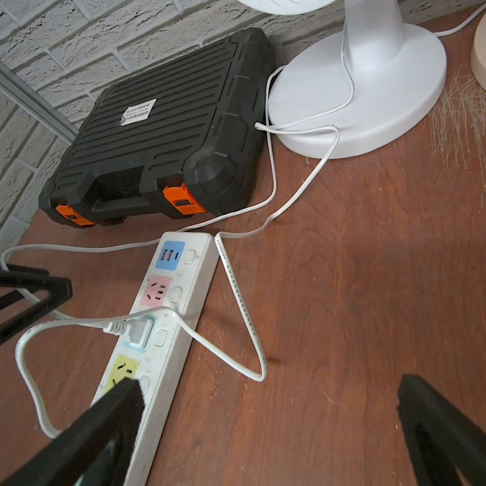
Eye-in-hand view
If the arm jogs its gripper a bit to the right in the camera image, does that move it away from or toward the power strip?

away from

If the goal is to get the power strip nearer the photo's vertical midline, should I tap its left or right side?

left

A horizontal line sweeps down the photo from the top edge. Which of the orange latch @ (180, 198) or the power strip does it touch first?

the orange latch

